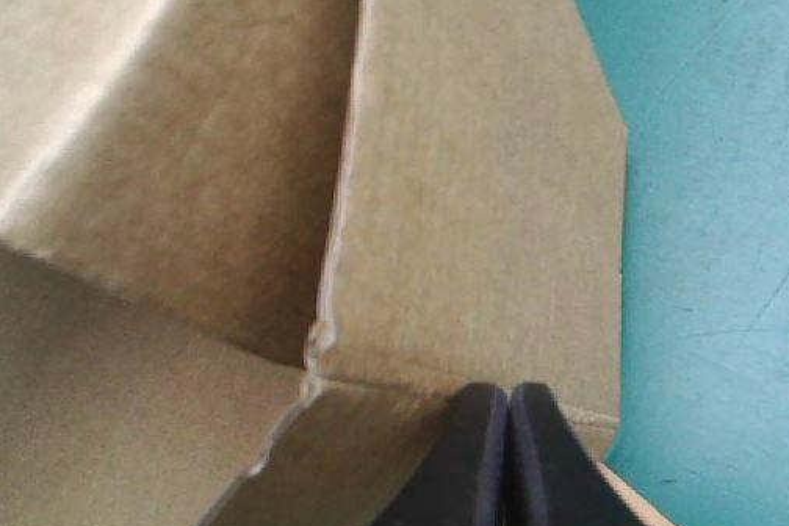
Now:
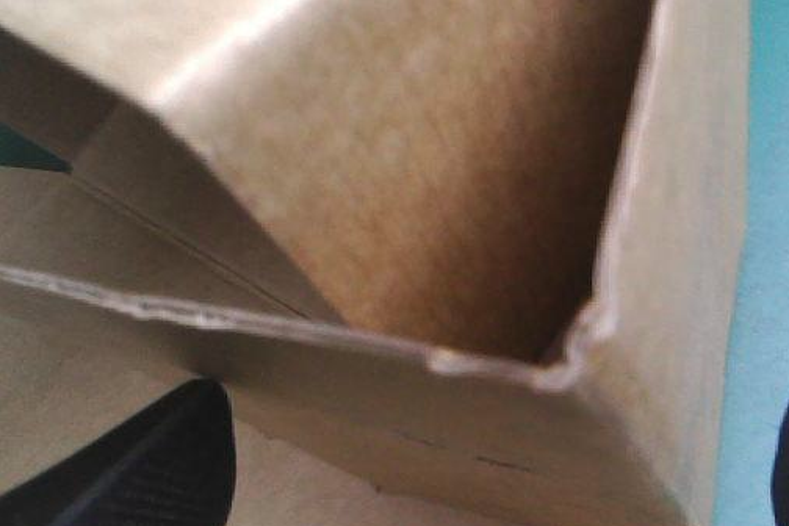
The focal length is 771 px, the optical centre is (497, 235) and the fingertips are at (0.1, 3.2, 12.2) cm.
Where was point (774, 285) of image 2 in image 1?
[663, 182]
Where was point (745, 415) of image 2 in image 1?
[652, 303]
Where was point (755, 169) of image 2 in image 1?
[632, 75]
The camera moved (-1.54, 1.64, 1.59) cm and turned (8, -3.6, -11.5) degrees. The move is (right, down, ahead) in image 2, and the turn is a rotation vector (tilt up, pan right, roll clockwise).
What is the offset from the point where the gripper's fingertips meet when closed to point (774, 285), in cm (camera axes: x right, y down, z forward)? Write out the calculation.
Match in image 1: (663, 182)
Lens distortion: small
Corrected for the turn = (663, 182) rotated by (-8, 3.6, 11.5) degrees = (711, 329)
Parallax in x = 711 − 774 = -63 px
Pixels from centre = 711 − 497 = 214 px
Depth = (focal length × move right − pixels from centre × move ahead) / parallax = (771 × (-1.54) − 214 × 1.59) / (-63) = (-1187.34 − 340.26) / (-63) = -1527.6 / (-63) = 24.2 cm
Right of the camera = (x − centre x) × depth / focal length = (774 − 497) × 24.2 / 771 = 8.7 cm
Down from the camera = (y − centre y) × depth / focal length = (285 − 235) × 24.2 / 771 = 1.6 cm
Offset = (right, down, depth) − fingertips = (8.7, 1.6, 24.2) − (0.1, 3.2, 12.2) = (8.6, -1.6, 12.0) cm
Would closing now pinch that exact spot? no
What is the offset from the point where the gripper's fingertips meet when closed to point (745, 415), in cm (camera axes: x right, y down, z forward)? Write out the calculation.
Match in image 1: (652, 303)
Lens distortion: small
Corrected for the turn = (652, 303) rotated by (-8, 3.6, 11.5) degrees = (679, 451)
Parallax in x = 679 − 745 = -66 px
Pixels from centre = 679 − 497 = 182 px
Depth = (focal length × move right − pixels from centre × move ahead) / parallax = (771 × (-1.54) − 182 × 1.59) / (-66) = (-1187.34 − 289.38) / (-66) = -1476.72 / (-66) = 22.4 cm
Right of the camera = (x − centre x) × depth / focal length = (745 − 497) × 22.4 / 771 = 7.2 cm
Down from the camera = (y − centre y) × depth / focal length = (415 − 235) × 22.4 / 771 = 5.2 cm
Offset = (right, down, depth) − fingertips = (7.2, 5.2, 22.4) − (0.1, 3.2, 12.2) = (7.1, 2.0, 10.2) cm
Would closing now pinch that exact spot? no
